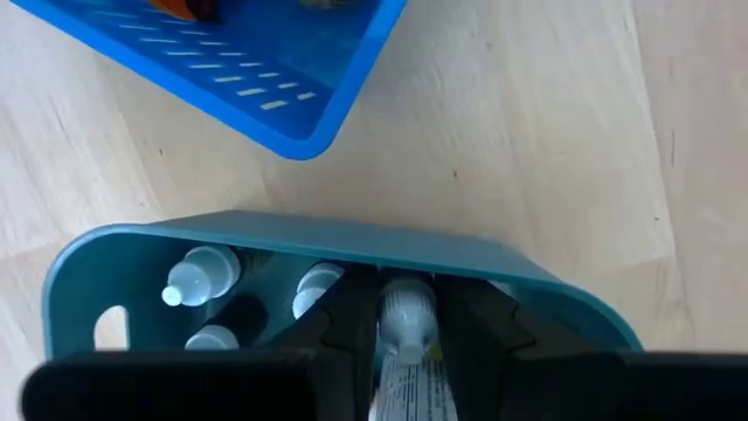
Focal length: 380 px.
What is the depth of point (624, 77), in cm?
12.8
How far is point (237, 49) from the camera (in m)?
0.13
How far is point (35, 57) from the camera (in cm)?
15.0
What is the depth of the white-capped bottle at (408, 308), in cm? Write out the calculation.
True size ≈ 1.9 cm
Edge pixels: (408, 278), (408, 363)
Apparent size = 363 - 278 = 85 px
Depth = focal length · true size / apparent size = 380 · 1.9 / 85 = 8.5 cm
